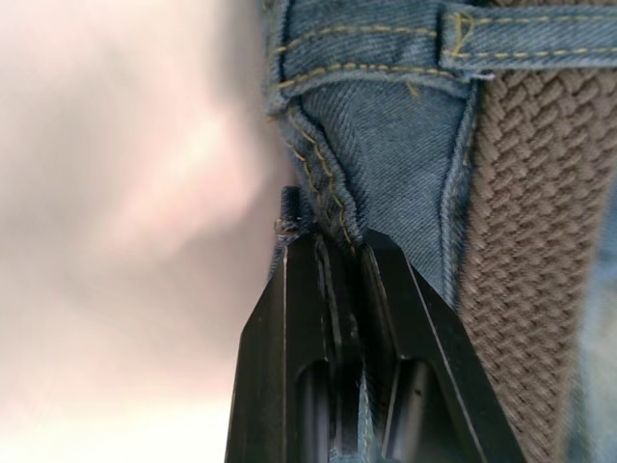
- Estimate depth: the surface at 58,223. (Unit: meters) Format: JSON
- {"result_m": 0.085}
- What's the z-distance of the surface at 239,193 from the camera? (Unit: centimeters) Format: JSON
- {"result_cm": 9.4}
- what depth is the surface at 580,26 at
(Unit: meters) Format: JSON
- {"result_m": 0.078}
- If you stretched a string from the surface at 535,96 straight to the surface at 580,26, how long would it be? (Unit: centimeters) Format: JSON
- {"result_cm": 1.5}
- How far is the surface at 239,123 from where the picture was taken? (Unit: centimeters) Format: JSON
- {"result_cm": 8.8}
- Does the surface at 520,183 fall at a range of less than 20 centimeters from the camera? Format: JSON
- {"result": true}
